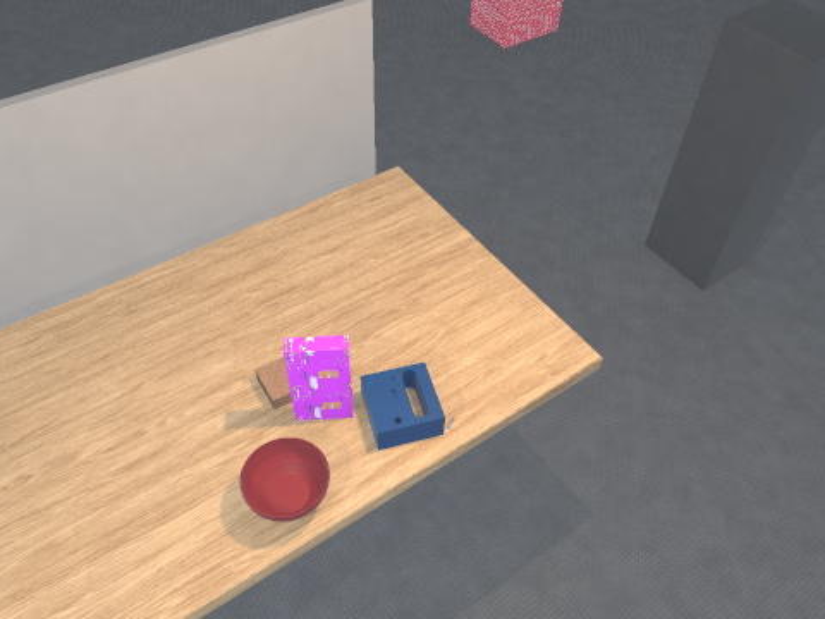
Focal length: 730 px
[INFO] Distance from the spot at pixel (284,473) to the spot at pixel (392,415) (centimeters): 16.3 cm
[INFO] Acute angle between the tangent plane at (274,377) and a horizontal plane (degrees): 1°
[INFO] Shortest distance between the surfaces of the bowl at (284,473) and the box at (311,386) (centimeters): 5.7 cm
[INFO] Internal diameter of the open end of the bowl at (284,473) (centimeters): 11.0 cm
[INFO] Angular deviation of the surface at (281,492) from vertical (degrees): 90°
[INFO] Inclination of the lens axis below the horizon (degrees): 49°
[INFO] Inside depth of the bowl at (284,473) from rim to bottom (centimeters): 4.7 cm
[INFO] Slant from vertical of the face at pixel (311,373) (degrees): 0°
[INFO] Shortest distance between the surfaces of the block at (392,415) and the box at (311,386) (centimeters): 1.6 cm
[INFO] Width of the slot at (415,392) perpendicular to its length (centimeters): 2.2 cm
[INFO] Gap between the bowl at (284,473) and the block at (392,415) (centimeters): 7.6 cm
